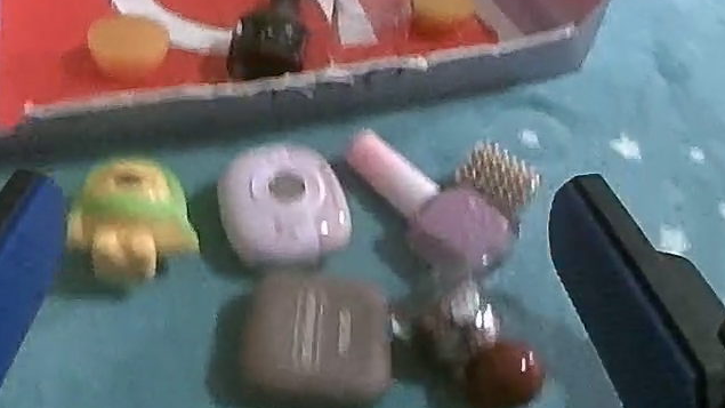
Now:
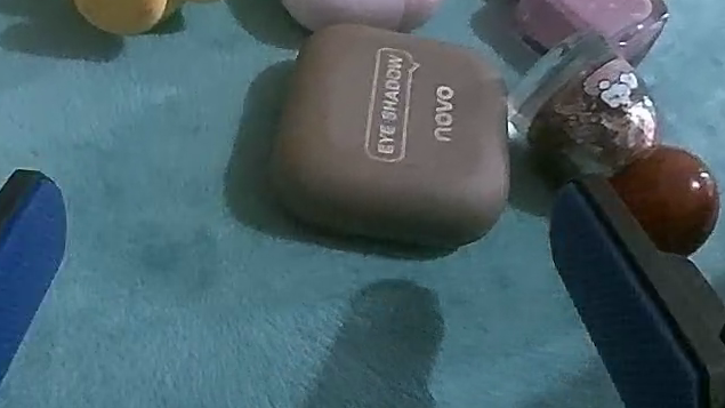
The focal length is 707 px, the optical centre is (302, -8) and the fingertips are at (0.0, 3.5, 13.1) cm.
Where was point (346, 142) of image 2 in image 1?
[280, 357]
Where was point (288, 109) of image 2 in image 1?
[242, 337]
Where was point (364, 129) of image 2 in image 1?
[292, 348]
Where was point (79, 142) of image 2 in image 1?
[108, 356]
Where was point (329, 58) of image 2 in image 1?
[267, 301]
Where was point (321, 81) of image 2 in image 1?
[262, 319]
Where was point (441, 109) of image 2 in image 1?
[342, 329]
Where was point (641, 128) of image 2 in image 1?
[484, 331]
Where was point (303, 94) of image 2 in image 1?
[251, 327]
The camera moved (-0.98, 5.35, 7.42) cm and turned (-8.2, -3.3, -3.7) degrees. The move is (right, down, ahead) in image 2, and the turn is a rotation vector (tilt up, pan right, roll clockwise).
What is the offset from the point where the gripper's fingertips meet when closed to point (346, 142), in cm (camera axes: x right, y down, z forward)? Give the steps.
In image 1: (280, 357)
Lens distortion: too large to triangulate
Depth ≈ 13.5 cm
Right of the camera = (x − centre x) × depth ÷ focal length = (346 − 302) × 13.5 ÷ 707 = 0.8 cm
Down from the camera = (y − centre y) × depth ÷ focal length = (142 − (-8)) × 13.5 ÷ 707 = 2.9 cm
Offset = (right, down, depth) − fingertips = (0.8, 2.9, 13.5) − (0.0, 3.5, 13.1) = (0.8, -0.6, 0.4) cm
If I closed now, would that point be between the fingertips? maybe
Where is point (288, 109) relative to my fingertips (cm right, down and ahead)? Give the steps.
In image 1: (242, 337)
Lens distortion: too large to triangulate
Depth ≈ 14.3 cm
Right of the camera = (x − centre x) × depth ÷ focal length = (288 − 302) × 14.3 ÷ 707 = -0.3 cm
Down from the camera = (y − centre y) × depth ÷ focal length = (109 − (-8)) × 14.3 ÷ 707 = 2.4 cm
Offset = (right, down, depth) − fingertips = (-0.3, 2.4, 14.3) − (0.0, 3.5, 13.1) = (-0.3, -1.1, 1.2) cm
If I closed now, would that point be between the fingertips? maybe
